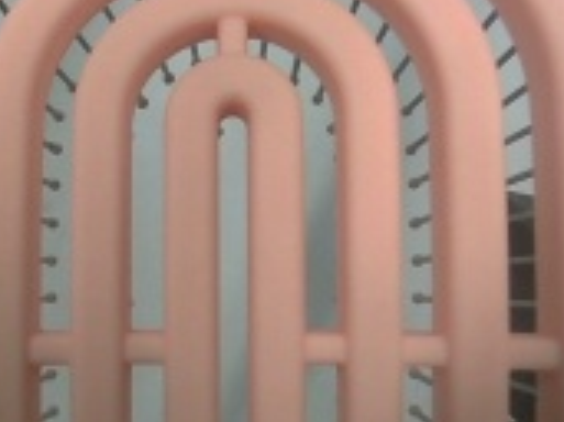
Q1. What depth does the camera see the point at [202, 285] at?
A) 2.0 cm B) 3.8 cm C) 1.1 cm D) 7.1 cm
A1. D

Q2. How far from the camera would you say the point at [466, 182] is?
A) 7.2 cm B) 11.0 cm C) 3.1 cm D) 4.7 cm
A2. A

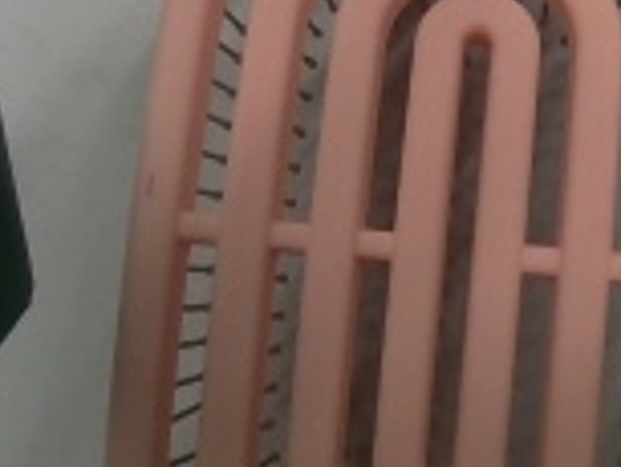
Q3. What depth does the camera see the point at [590, 79] at?
A) 4.8 cm B) 1.2 cm C) 2.4 cm D) 9.8 cm
A3. D

Q4. How far from the camera would you say the point at [26, 339] is?
A) 50.4 cm B) 26.8 cm C) 14.2 cm
A4. C

